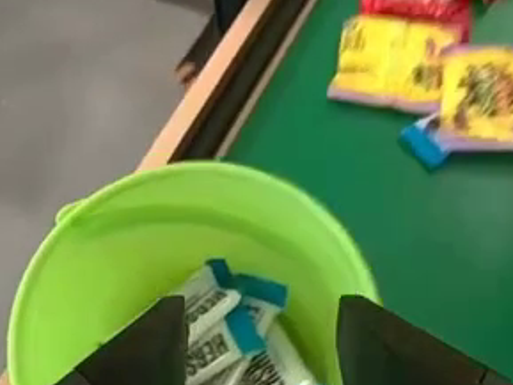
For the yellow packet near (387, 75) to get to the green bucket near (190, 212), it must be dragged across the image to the left.
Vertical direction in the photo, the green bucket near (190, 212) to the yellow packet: up.
